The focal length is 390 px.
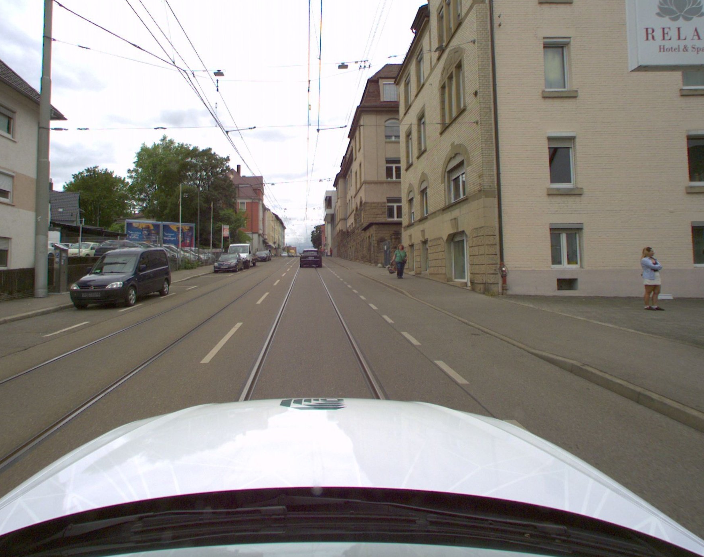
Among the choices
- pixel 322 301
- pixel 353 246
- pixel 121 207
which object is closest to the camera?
pixel 322 301

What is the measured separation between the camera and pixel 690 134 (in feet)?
45.9

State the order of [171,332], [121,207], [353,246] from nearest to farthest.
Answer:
[171,332] < [353,246] < [121,207]

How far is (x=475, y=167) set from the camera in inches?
538

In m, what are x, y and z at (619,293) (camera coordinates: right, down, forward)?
(8.47, 0.44, 13.71)

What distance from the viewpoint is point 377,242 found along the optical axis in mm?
33359

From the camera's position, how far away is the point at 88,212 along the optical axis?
197 ft

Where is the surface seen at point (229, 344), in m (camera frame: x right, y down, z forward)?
(-2.06, 1.07, 6.37)

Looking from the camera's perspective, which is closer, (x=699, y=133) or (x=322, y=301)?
(x=322, y=301)

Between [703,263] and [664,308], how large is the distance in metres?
5.21

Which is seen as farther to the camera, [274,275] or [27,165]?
[274,275]

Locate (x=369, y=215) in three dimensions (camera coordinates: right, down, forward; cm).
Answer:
(150, -617, 3850)

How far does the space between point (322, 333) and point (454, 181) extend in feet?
37.2

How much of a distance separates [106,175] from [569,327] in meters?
70.8

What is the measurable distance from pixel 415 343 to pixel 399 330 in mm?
1111

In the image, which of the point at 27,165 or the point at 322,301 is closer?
the point at 322,301

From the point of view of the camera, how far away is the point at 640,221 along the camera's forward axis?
45.3 ft

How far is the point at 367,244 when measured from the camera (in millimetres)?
37756

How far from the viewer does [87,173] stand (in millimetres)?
58574

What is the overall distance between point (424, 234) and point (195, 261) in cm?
2005

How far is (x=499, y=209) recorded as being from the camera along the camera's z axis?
1320cm

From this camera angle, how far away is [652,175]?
13.8 metres

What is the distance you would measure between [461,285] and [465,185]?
366cm
